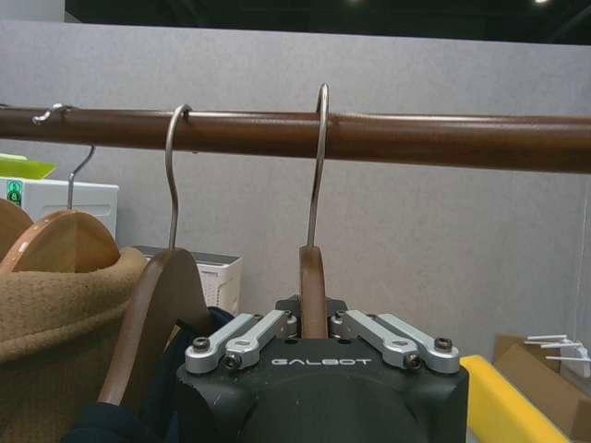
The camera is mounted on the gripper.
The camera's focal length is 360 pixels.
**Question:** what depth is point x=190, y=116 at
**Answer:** around 20.9 centimetres

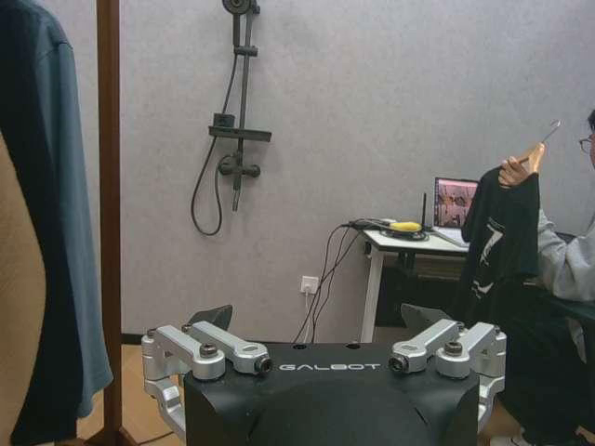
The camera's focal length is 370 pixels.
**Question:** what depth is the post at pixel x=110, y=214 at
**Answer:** around 98.0 centimetres

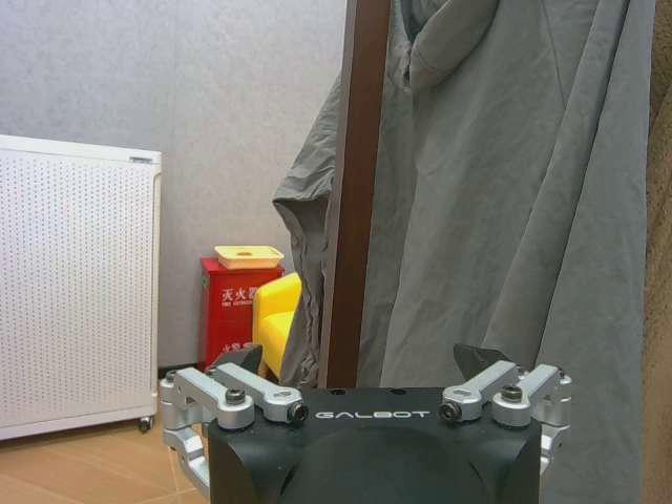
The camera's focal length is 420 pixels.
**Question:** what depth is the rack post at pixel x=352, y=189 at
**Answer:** around 41.3 centimetres

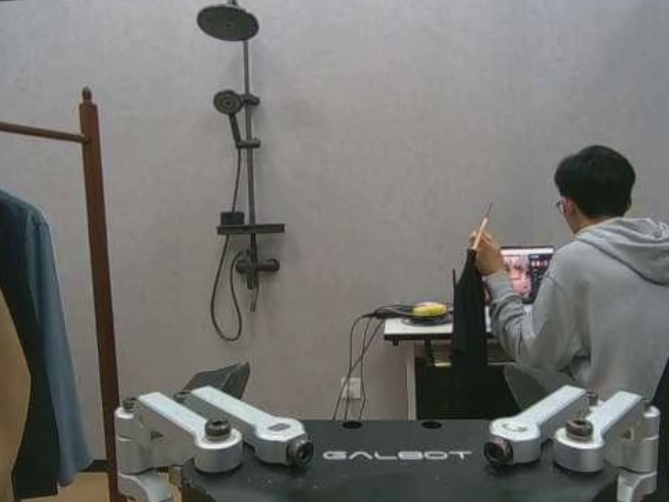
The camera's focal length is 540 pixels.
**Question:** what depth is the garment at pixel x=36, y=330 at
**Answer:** around 114.7 centimetres

